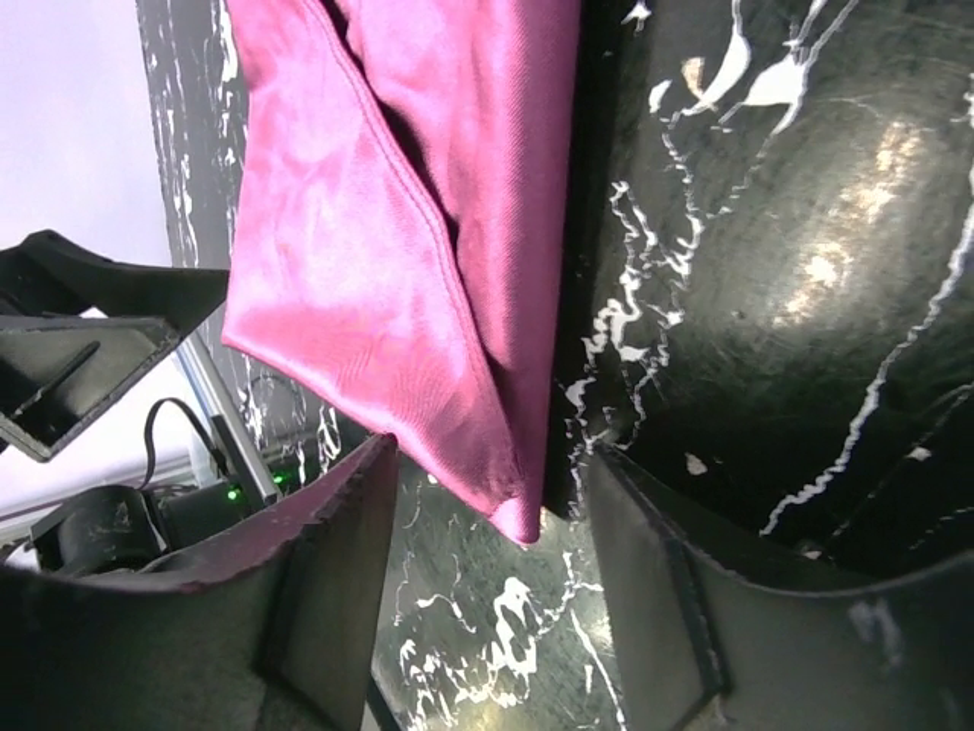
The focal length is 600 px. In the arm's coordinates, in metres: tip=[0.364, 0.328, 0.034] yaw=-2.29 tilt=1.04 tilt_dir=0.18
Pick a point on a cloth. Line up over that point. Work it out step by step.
Cloth: at (397, 259)
Where the gripper would land: (501, 444)
Offset right in the picture ≈ -0.057 m
Offset up in the picture ≈ 0.041 m
Picture right, in the arm's axes = (cos(yaw), sin(yaw)) = (cos(-2.29), sin(-2.29)) = (-0.659, -0.752)
Picture up, in the arm's axes = (-sin(yaw), cos(yaw)) = (0.752, -0.659)
Move = offset right · picture right + offset up · picture up = -0.057 · (-0.659, -0.752) + 0.041 · (0.752, -0.659) = (0.068, 0.016) m
Target = tip + move = (0.364, 0.328) + (0.068, 0.016) = (0.432, 0.344) m
Distance to move = √(0.068² + 0.016²) = 0.070 m
Lined up already (within 0.02 m)? 0.070 ≥ 0.02, so no
